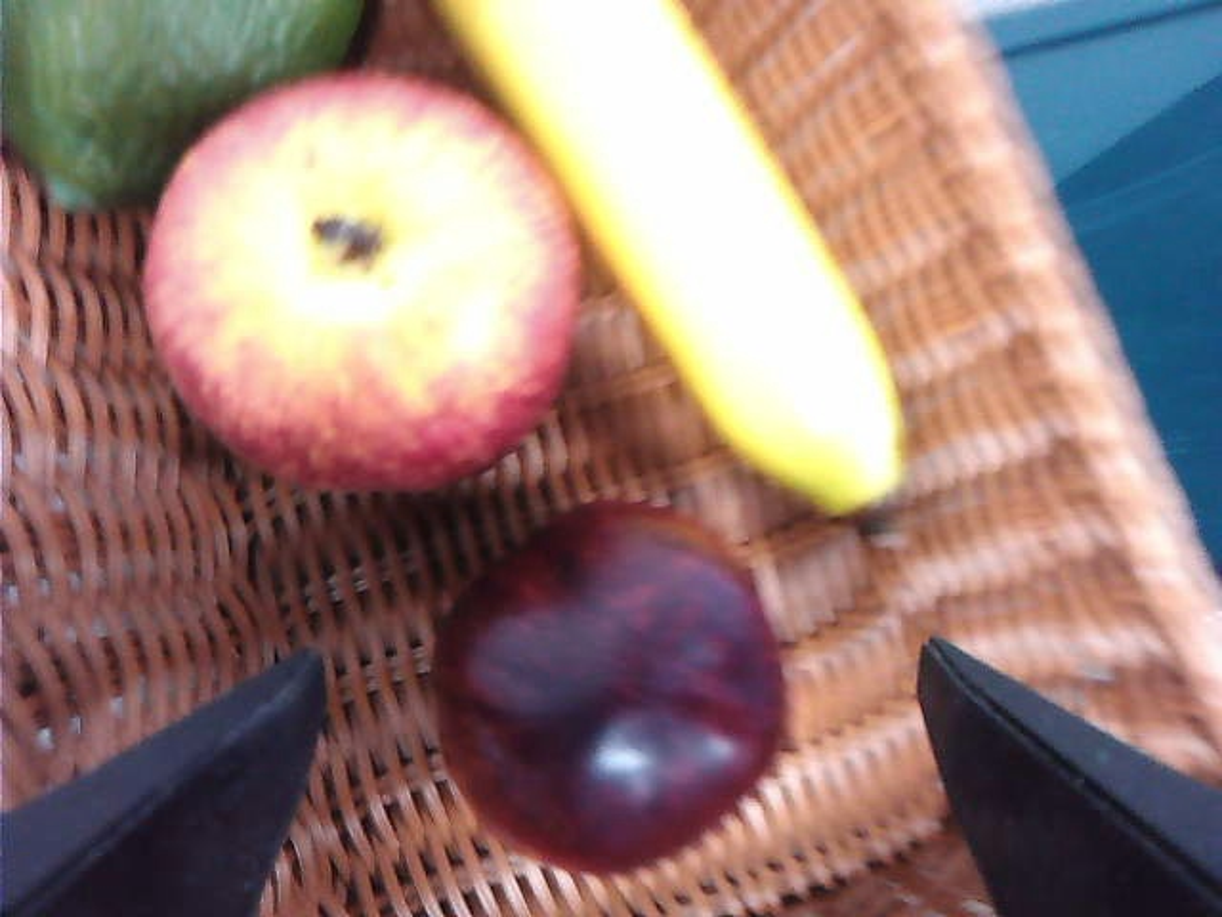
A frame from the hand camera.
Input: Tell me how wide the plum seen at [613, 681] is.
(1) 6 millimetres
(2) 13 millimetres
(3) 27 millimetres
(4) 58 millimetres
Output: 4
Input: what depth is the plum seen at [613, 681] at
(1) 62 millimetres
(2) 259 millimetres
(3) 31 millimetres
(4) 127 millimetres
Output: 4
